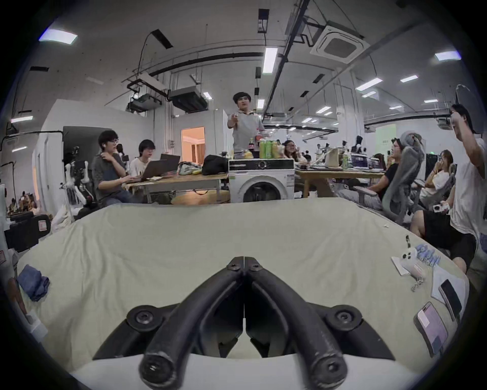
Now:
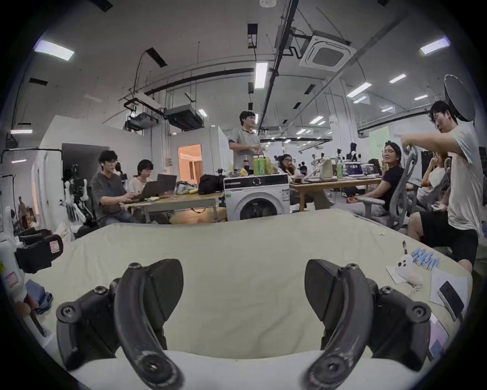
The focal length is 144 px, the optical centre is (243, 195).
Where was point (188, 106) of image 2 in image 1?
[193, 88]
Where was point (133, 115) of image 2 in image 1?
[136, 96]
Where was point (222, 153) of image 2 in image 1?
[225, 137]
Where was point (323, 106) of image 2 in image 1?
[330, 96]
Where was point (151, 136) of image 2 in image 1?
[153, 118]
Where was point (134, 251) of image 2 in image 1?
[134, 232]
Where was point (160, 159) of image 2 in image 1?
[162, 141]
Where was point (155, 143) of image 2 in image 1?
[157, 125]
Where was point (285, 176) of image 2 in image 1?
[291, 161]
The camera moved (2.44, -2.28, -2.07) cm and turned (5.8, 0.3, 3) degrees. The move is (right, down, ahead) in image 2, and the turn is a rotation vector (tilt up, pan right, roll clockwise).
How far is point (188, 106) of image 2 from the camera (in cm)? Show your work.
Match in image 1: (193, 88)
Lens distortion: too large to triangulate
Estimated depth ≈ 431.7 cm
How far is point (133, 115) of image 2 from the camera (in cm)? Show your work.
Match in image 1: (136, 96)
Lens distortion: too large to triangulate
Estimated depth ≈ 383.2 cm
